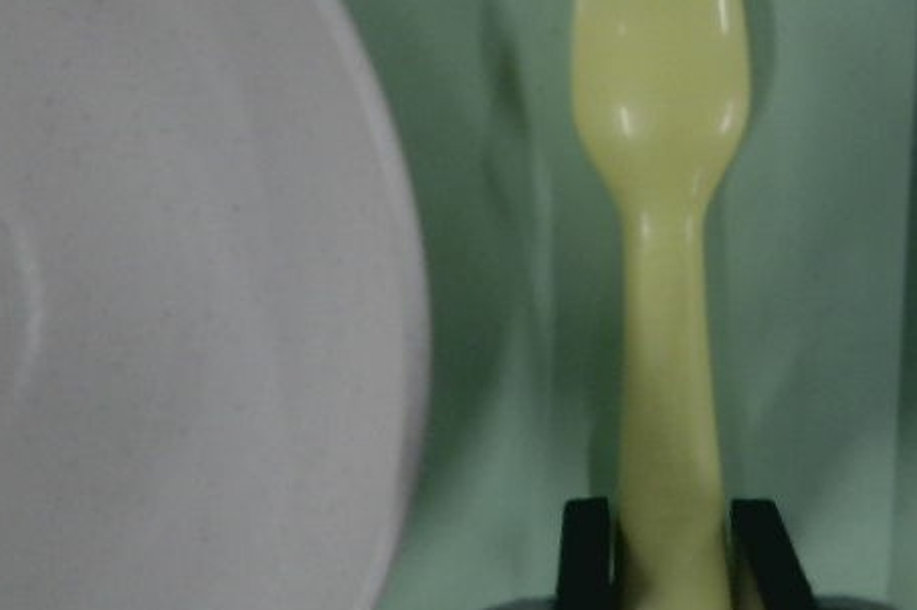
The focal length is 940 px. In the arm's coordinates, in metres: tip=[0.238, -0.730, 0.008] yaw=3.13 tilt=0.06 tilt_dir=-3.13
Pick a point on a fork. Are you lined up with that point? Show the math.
Fork: pixel (661, 140)
Going straight down, the gripper lands at: (669, 560)
Offset right in the picture ≈ -0.002 m
Offset up in the picture ≈ 0.071 m
Picture right, in the arm's axes = (cos(yaw), sin(yaw)) = (cos(3.13), sin(3.13)) = (-1.000, 0.012)
Picture up, in the arm's axes = (-sin(yaw), cos(yaw)) = (-0.012, -1.000)
Move = offset right × picture right + offset up × picture up = -0.002 × (-1.000, 0.012) + 0.071 × (-0.012, -1.000) = (0.001, -0.071) m
Goal = tip + move = (0.238, -0.730) + (0.001, -0.071) = (0.239, -0.801) m
Length of the move = √(0.001² + (-0.071)²) = 0.071 m
Lined up (within 0.02 m)? 0.071 ≥ 0.02, so no
